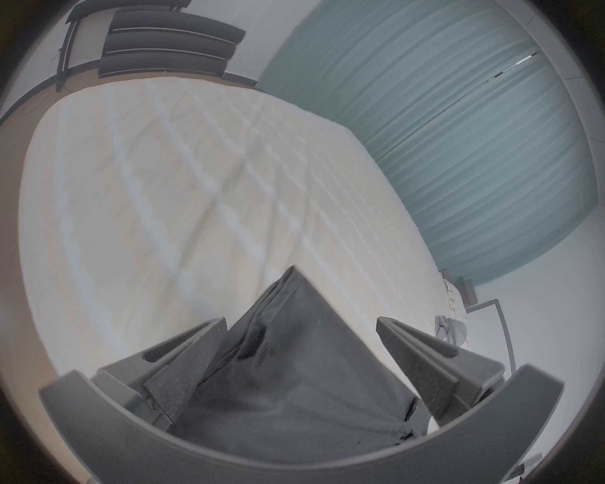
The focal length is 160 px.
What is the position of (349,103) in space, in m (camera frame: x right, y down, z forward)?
(0.420, -1.230, 1.141)

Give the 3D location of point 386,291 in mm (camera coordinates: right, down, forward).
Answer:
(188, 110, 331)

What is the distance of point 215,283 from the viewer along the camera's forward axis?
135 mm

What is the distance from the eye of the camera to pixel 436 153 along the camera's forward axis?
3.219 ft

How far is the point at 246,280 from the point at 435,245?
1791mm

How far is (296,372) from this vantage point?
13.0 cm

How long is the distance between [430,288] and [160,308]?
949 millimetres

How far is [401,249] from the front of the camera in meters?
0.53

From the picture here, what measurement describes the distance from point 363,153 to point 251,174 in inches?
36.17

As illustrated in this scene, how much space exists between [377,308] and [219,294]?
0.909 ft

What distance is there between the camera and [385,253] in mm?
411

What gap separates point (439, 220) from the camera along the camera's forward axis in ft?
3.95

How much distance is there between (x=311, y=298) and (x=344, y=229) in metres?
0.17

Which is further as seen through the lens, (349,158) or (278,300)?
(349,158)

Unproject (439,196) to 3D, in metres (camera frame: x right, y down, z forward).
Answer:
(1.186, -0.394, 1.124)

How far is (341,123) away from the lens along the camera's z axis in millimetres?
1271

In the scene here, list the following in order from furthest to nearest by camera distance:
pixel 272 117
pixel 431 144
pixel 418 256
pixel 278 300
pixel 431 144 → pixel 418 256 → pixel 272 117 → pixel 278 300

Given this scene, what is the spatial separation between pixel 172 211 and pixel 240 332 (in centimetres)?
12.9

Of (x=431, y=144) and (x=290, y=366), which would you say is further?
(x=431, y=144)

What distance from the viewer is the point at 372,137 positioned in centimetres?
120.0

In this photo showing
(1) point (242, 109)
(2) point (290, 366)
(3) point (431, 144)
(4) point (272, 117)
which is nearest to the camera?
(2) point (290, 366)

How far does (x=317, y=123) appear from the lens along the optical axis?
1.913 ft
